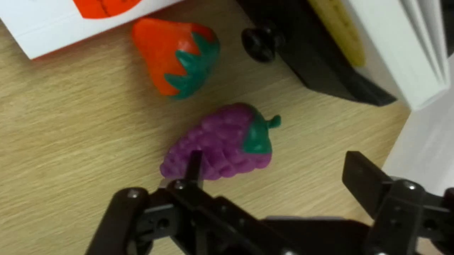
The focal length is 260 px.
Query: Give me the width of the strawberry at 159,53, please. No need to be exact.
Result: I'd say 4cm.
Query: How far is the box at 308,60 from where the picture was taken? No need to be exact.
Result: I'd estimate 14cm.
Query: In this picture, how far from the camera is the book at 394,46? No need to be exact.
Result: About 8cm from the camera.
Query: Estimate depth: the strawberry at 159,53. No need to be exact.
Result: 13cm from the camera.
